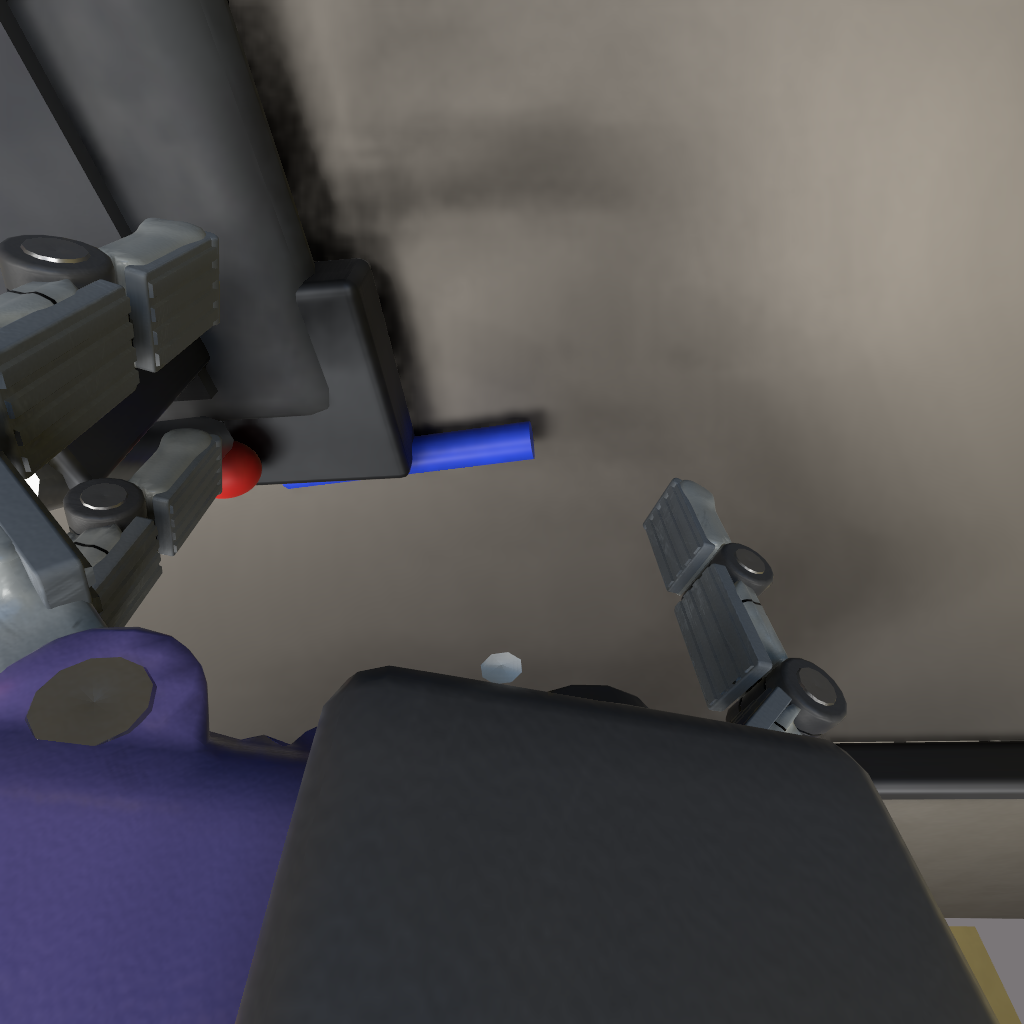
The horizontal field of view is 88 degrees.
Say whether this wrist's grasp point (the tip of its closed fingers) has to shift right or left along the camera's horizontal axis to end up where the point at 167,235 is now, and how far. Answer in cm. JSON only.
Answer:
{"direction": "left", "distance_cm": 5.3}

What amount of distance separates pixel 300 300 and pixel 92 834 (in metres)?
0.161

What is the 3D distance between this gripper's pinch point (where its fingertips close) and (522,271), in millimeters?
71

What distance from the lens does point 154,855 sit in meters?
0.033

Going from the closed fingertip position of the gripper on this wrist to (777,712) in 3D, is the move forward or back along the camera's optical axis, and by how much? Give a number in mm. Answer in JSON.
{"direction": "back", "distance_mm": 51}

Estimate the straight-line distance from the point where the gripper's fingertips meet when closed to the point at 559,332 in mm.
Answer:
72

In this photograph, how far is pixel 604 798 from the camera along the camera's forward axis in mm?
24

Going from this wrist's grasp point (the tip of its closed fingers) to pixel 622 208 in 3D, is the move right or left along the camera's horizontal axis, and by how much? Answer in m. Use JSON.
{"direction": "right", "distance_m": 0.050}

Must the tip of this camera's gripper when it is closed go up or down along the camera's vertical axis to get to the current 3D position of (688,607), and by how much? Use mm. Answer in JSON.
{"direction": "down", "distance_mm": 44}

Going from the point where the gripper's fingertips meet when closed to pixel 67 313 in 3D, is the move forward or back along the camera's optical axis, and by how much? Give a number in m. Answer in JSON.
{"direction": "back", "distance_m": 0.076}

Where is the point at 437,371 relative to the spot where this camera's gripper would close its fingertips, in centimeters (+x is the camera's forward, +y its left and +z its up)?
(5.5, 1.4, 3.6)

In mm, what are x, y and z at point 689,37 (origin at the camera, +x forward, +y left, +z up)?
(137, -46, 124)

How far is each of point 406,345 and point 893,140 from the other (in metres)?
0.164

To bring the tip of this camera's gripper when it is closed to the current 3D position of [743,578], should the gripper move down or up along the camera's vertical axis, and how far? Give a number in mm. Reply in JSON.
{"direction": "down", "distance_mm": 36}

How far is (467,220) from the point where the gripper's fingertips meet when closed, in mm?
77

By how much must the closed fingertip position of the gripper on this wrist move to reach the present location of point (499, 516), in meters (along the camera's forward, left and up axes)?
(0.111, -0.009, -0.021)

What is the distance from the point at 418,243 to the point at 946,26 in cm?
15.2

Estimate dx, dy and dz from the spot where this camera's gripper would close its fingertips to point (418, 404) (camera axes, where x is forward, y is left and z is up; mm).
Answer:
(66, 24, 26)

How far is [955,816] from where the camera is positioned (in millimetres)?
3230

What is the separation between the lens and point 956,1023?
0.021 m
